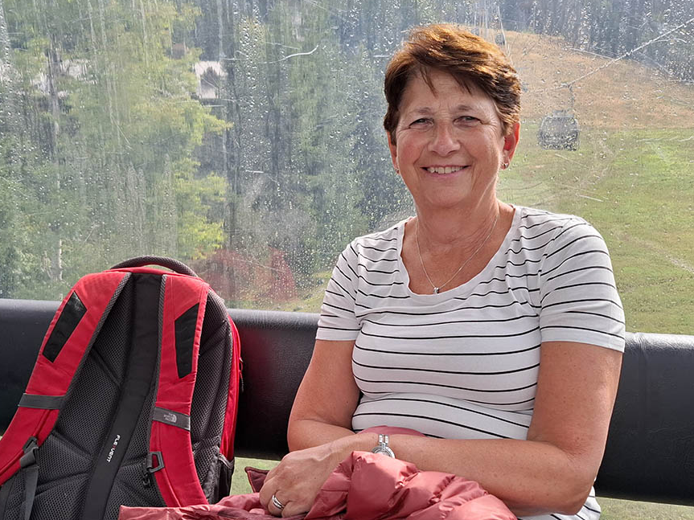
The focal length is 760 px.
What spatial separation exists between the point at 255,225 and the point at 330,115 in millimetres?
404

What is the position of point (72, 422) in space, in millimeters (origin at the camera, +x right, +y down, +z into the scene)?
(-615, 365, 1674)

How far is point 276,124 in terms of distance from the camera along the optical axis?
225cm

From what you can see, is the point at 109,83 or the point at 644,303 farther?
the point at 109,83

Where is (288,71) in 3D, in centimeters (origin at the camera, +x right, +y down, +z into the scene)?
(-17, -55, 222)

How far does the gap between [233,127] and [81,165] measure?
1.74 ft

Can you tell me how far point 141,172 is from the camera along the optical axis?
237 cm

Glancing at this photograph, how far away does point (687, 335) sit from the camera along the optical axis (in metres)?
1.69

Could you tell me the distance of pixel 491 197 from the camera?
1457 millimetres

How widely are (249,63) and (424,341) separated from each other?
3.96ft

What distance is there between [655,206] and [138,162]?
4.96 ft

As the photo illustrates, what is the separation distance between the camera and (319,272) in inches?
90.3

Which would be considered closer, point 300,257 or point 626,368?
point 626,368

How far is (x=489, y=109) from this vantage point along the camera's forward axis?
141cm

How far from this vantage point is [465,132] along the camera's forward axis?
1.40 meters

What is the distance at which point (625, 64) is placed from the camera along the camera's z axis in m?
1.97

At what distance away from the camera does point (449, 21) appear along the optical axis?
6.86 ft

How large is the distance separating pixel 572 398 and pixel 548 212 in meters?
0.40

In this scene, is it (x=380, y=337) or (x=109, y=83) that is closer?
(x=380, y=337)

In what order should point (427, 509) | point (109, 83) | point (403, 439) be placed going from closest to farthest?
point (427, 509) < point (403, 439) < point (109, 83)

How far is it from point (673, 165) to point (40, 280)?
1962 mm

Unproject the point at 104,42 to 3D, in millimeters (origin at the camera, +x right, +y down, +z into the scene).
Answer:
(-750, -670, 2327)

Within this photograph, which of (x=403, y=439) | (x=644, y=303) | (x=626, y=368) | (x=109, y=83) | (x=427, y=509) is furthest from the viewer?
(x=109, y=83)
